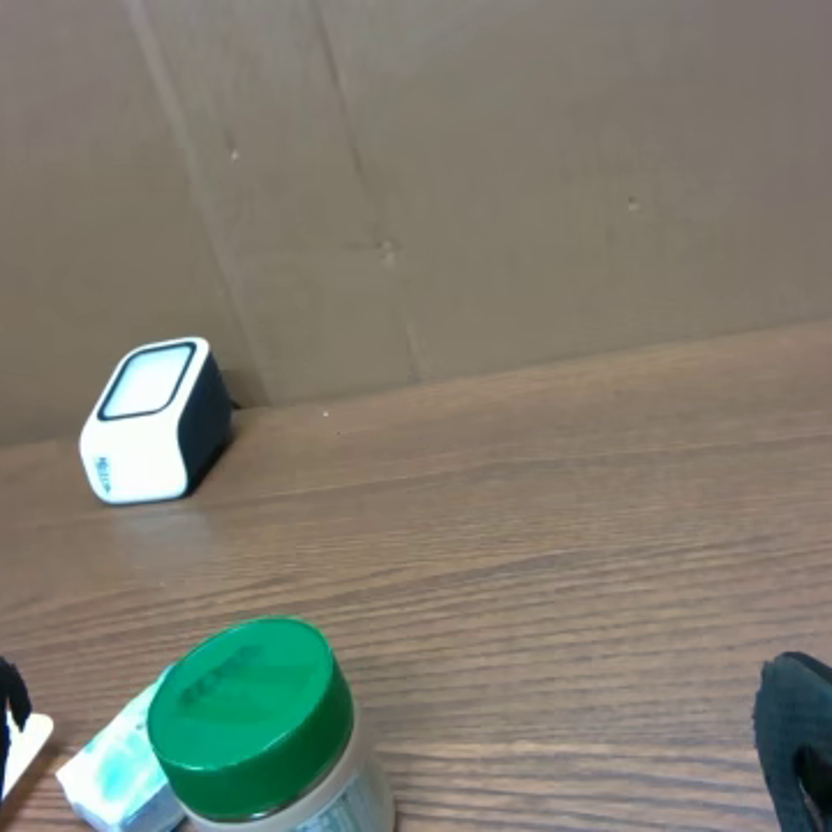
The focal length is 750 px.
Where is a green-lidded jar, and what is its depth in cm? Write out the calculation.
Position in the image: (260, 743)
Edges: (172, 780), (358, 710)
Span in pixels = √((358 - 172)² + (780 - 710)²) = 199 px
Physical span ≈ 6.1 cm
Distance from the camera = focal length × physical span / span in pixels = 750 × 6.1 / 199 = 23.0 cm
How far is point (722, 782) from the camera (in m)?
0.268
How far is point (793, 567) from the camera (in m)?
0.352
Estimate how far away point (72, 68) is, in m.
0.602
